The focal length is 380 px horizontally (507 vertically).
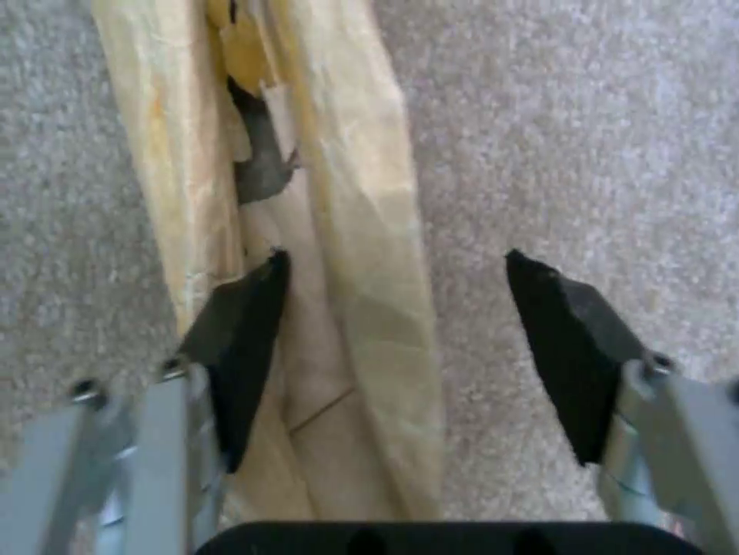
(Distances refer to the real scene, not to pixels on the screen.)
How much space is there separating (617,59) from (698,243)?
0.248ft

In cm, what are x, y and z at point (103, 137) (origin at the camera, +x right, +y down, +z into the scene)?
(-8.2, -3.2, 11.4)

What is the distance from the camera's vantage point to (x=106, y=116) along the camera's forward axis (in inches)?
4.48

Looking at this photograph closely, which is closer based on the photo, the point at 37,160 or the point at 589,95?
the point at 37,160

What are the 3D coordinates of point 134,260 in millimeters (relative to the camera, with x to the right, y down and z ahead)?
(-74, -4, 117)

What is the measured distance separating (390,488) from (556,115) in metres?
0.13

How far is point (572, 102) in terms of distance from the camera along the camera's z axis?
6.05 inches

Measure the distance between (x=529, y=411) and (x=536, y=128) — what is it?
0.09 m

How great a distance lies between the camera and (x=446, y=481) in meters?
0.15

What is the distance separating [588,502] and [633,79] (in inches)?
5.47

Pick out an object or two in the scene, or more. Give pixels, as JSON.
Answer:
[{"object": "paper bag", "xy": [338, 255]}]

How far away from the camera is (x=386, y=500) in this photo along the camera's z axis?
14.1 centimetres

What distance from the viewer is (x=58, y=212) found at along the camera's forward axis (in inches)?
4.39

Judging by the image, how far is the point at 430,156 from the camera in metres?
0.14

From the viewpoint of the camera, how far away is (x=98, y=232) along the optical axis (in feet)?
0.38

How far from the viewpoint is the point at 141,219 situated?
11.7cm

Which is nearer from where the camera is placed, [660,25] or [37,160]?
[37,160]
